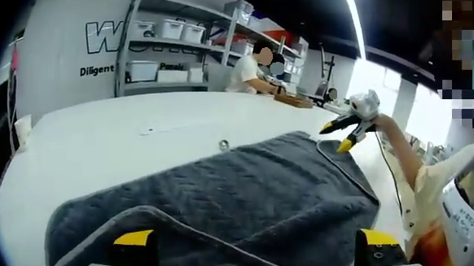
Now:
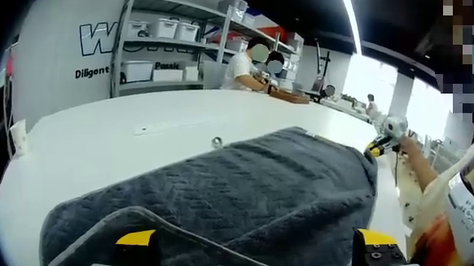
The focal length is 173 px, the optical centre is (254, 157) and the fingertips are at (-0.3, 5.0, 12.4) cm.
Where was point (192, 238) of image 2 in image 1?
[204, 238]
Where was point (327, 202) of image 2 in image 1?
[331, 206]
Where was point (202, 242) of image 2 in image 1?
[213, 241]
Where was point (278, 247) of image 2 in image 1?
[284, 248]
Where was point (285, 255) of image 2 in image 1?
[291, 255]
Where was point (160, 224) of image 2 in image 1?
[171, 224]
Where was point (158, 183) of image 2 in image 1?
[167, 184]
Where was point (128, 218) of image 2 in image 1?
[138, 217]
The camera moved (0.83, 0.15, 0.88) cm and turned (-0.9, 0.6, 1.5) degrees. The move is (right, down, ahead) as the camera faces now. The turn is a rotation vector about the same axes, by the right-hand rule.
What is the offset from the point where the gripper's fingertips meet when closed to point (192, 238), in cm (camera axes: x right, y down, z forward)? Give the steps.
Match in image 1: (204, 238)
Lens distortion: too large to triangulate
Estimated depth ~ 14.2 cm
Right of the camera ~ -5.8 cm
Down from the camera ~ 7.6 cm
From the fingertips = (right, down, depth) - fingertips = (-5.8, 7.6, 14.2) - (-0.3, 5.0, 12.4) = (-5.5, 2.6, 1.8) cm
Between the fingers? no
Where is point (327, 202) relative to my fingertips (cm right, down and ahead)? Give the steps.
Match in image 1: (331, 206)
Lens distortion: too large to triangulate
Estimated depth ~ 22.5 cm
Right of the camera ~ 10.4 cm
Down from the camera ~ 6.4 cm
From the fingertips = (right, down, depth) - fingertips = (10.4, 6.4, 22.5) - (-0.3, 5.0, 12.4) = (10.7, 1.4, 10.1) cm
Between the fingers? no
